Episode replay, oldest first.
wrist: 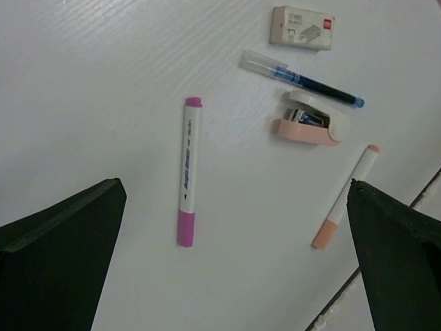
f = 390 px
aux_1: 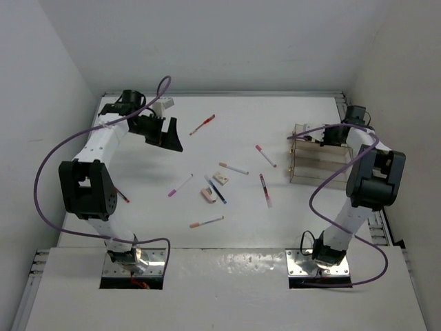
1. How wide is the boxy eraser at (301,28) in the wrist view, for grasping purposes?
Around 3.2 cm
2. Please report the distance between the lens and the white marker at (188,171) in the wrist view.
Around 31.1 cm
